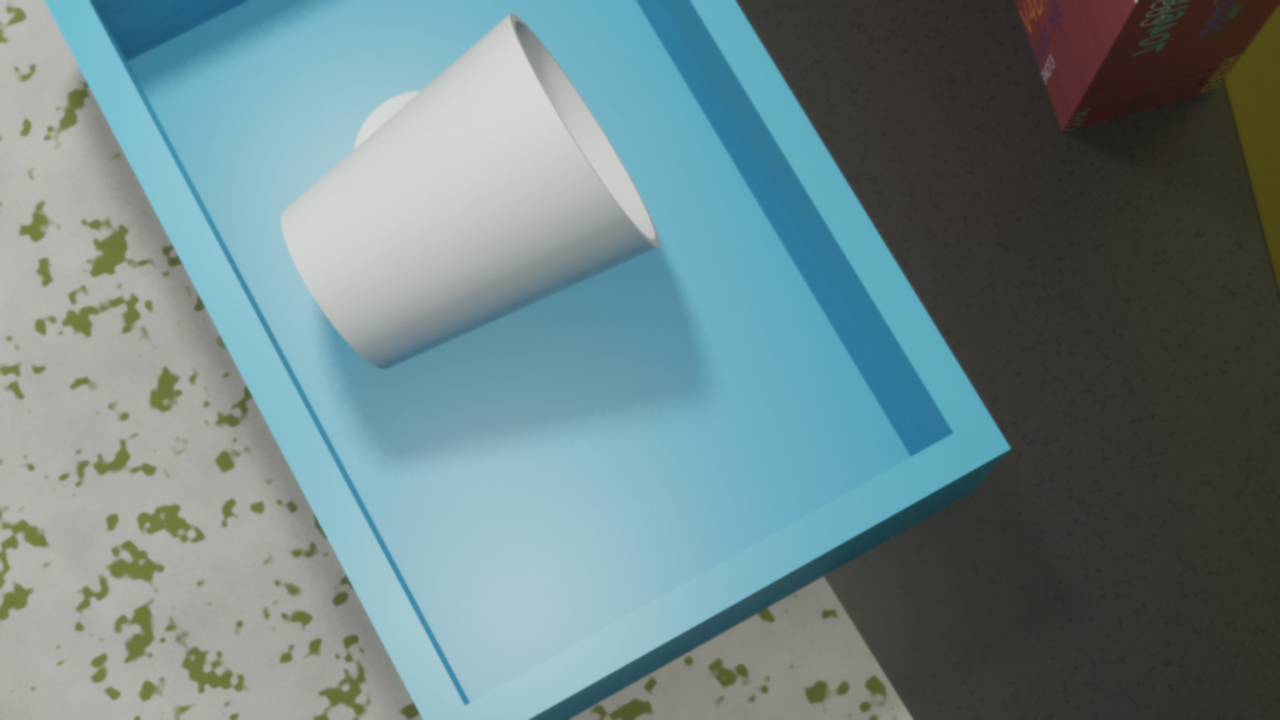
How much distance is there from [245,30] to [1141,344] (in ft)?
1.129

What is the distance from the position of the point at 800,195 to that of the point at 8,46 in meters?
0.303

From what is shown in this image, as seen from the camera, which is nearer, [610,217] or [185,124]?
[610,217]

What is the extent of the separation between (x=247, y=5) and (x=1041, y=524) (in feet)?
1.126

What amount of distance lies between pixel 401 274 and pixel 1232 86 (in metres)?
0.812

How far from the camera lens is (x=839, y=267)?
26.87 inches

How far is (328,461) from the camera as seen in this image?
0.650 metres

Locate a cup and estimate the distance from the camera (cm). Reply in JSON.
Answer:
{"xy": [467, 205], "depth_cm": 64.7}

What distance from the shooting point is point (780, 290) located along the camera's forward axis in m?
0.739

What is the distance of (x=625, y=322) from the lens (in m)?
0.736

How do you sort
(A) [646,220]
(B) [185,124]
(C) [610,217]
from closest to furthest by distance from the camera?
(C) [610,217]
(A) [646,220]
(B) [185,124]

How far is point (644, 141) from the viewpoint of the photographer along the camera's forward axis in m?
0.753

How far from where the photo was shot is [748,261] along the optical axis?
74.2 cm

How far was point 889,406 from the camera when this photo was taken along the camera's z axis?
71.6 centimetres

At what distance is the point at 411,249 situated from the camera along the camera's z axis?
2.146 feet

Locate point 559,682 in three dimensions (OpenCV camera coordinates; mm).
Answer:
(-25, 98, 633)

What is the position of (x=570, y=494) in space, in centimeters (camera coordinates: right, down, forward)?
(-2.4, 4.7, 72.1)
